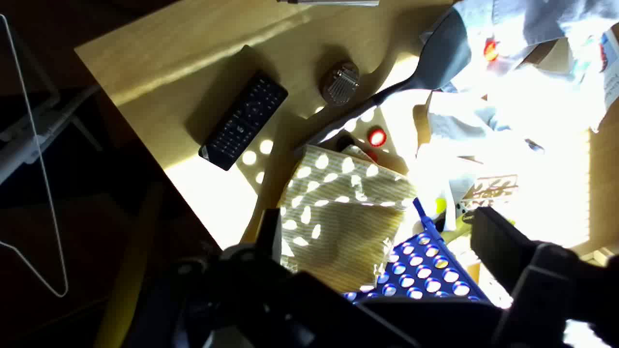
<question>what depth is pixel (511, 126) at</question>
<answer>roughly 25.1 in</answer>
<question>Report the depth value at the dark spatula at (442, 53).</question>
<answer>roughly 20.0 in</answer>
<question>Okay, pixel (488, 59) versus pixel (140, 282): which one's closer to the camera?</question>
<answer>pixel (488, 59)</answer>
<question>If I drew a straight line from the dark spatula at (442, 53) to pixel (126, 106), how long would it be?</question>
<answer>roughly 18.1 in</answer>
<question>Can you tell me which is farther away, pixel (353, 218) or pixel (300, 83)?</question>
<answer>pixel (353, 218)</answer>
<question>farther from camera: pixel (126, 106) or pixel (433, 209)?</question>
<answer>pixel (433, 209)</answer>
